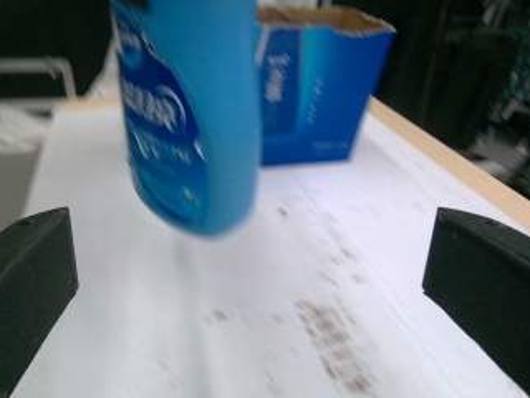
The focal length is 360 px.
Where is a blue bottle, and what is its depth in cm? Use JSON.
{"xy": [184, 38], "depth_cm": 13.7}
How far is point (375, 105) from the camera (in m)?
0.625
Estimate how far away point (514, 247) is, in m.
0.071
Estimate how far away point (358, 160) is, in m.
0.470
